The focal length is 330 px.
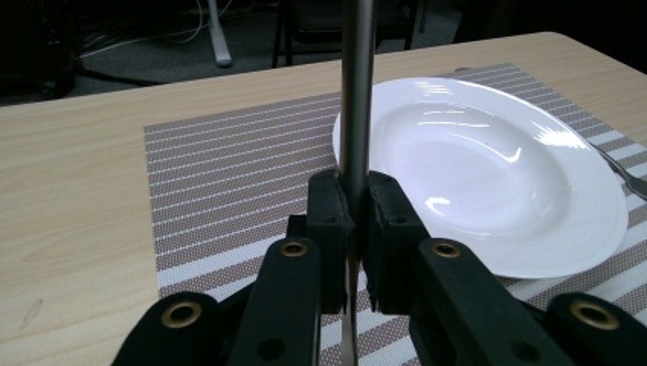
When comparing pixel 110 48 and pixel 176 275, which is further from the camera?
pixel 110 48

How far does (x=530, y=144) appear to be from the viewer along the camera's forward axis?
283 millimetres

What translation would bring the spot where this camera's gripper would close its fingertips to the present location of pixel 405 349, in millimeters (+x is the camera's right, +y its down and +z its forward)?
(35, 85, 69)

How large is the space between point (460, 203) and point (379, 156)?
71 millimetres

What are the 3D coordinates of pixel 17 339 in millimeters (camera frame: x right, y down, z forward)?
(-158, 81, 171)

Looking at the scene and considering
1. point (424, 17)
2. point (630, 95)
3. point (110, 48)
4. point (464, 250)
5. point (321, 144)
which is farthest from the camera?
point (424, 17)

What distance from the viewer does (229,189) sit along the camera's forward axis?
0.821 feet

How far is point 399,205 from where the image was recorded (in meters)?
0.09

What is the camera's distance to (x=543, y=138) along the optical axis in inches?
11.03

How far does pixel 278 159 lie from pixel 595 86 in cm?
41.7

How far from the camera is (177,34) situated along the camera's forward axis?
175.7 cm

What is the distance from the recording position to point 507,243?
0.21 metres

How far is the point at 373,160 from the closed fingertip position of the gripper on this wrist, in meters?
0.14

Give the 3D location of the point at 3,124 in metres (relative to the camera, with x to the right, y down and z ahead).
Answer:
(-0.272, -0.050, 0.280)

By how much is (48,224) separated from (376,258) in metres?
0.24

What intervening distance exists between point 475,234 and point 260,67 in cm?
153.2

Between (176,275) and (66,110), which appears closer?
(176,275)

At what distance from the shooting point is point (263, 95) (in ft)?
1.12

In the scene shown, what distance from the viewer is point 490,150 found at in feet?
0.97

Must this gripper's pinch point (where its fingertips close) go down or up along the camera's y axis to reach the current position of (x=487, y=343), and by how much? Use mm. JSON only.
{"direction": "down", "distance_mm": 16}

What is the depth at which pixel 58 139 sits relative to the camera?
273 mm

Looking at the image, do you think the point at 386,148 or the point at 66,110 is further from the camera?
the point at 66,110

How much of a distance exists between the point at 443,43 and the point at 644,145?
1.79 m

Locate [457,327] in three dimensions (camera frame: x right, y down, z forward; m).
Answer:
(0.022, 0.024, 0.055)

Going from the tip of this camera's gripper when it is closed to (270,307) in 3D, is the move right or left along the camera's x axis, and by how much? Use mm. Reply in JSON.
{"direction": "left", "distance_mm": 18}

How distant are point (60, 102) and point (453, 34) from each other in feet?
7.08

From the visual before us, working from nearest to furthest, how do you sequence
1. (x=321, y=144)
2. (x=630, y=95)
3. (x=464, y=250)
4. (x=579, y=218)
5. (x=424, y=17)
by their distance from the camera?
(x=464, y=250), (x=579, y=218), (x=321, y=144), (x=630, y=95), (x=424, y=17)
